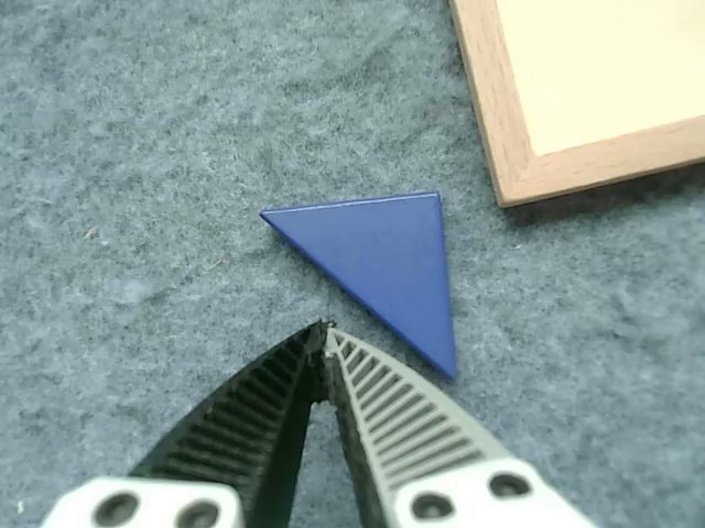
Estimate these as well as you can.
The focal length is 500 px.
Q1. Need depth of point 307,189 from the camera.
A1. 136 millimetres or so.

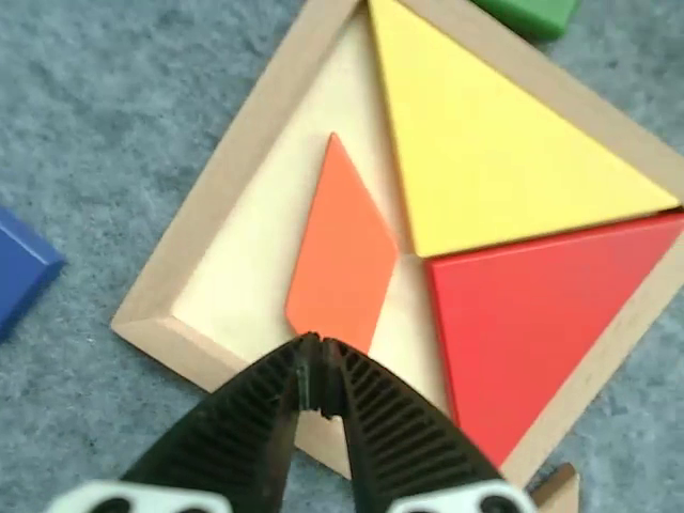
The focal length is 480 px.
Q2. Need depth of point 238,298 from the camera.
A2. 134 millimetres or so.

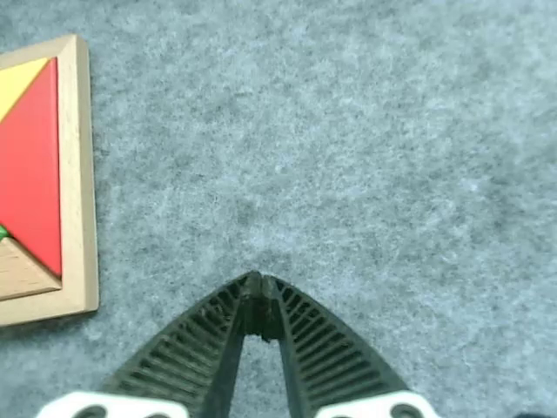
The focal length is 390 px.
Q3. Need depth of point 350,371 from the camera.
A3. 88 millimetres or so.

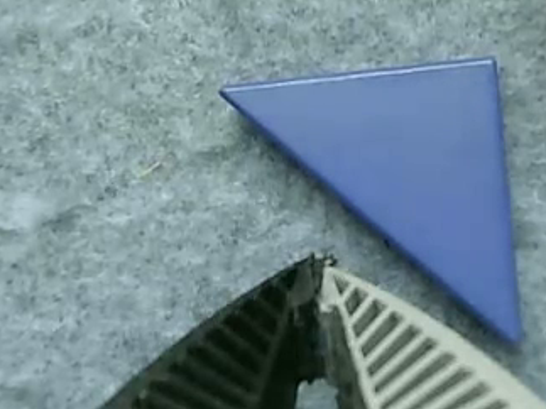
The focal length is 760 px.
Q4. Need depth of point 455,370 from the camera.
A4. 95 millimetres or so.

